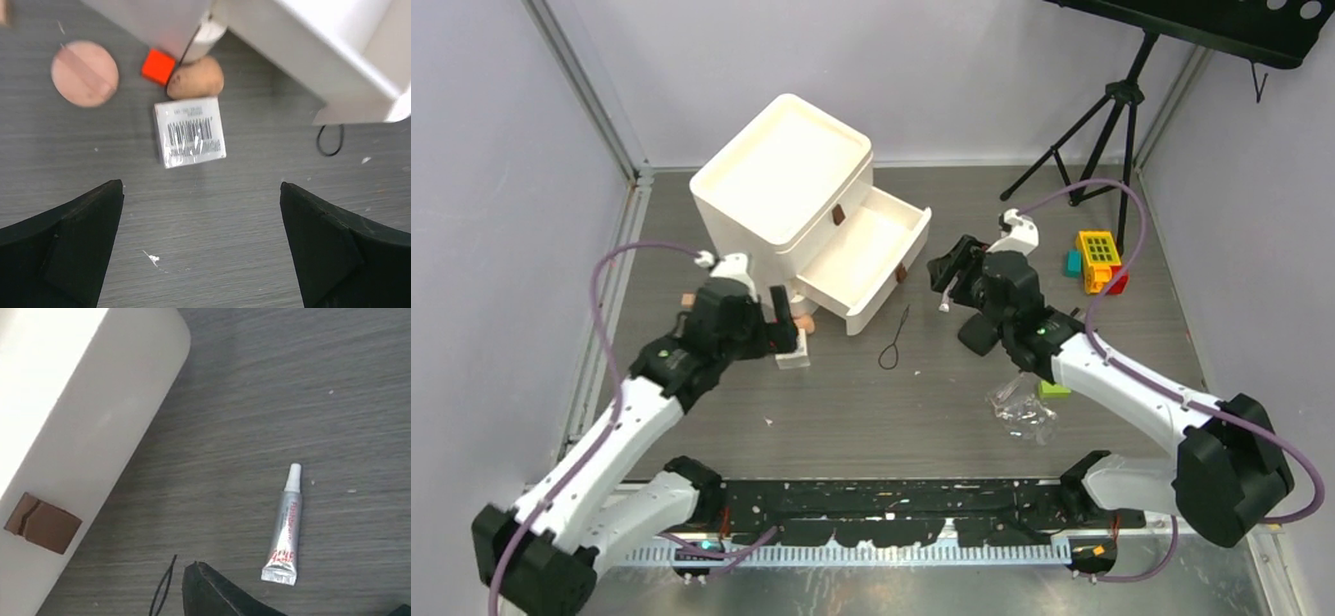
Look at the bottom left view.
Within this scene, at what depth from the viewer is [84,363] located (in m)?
0.22

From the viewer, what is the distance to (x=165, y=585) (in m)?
0.32

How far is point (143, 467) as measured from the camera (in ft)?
1.17

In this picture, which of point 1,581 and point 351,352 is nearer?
point 1,581

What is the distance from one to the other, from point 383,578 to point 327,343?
0.15m

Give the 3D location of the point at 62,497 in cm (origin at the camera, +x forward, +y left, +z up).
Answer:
(23.7, 7.0, -1.7)

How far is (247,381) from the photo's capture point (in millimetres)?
352

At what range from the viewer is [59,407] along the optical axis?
0.21 metres

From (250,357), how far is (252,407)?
1.44 inches

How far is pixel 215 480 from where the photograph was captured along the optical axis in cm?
33.5

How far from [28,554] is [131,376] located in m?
0.10

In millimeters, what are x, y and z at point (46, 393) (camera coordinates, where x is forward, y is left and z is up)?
(215, 70, 31)

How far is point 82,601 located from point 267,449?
0.538 feet

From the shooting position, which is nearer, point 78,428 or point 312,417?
point 78,428

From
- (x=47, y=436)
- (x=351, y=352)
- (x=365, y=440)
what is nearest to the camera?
(x=47, y=436)

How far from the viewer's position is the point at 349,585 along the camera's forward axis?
0.943 feet

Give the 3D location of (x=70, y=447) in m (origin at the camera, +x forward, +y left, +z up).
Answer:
(0.230, 0.064, 0.007)

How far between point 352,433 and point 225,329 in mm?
119

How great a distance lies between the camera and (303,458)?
1.052 feet

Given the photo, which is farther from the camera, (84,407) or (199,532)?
(199,532)

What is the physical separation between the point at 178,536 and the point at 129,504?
46mm

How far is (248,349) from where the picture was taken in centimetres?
36.0

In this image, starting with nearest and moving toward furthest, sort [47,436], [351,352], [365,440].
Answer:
[47,436], [365,440], [351,352]
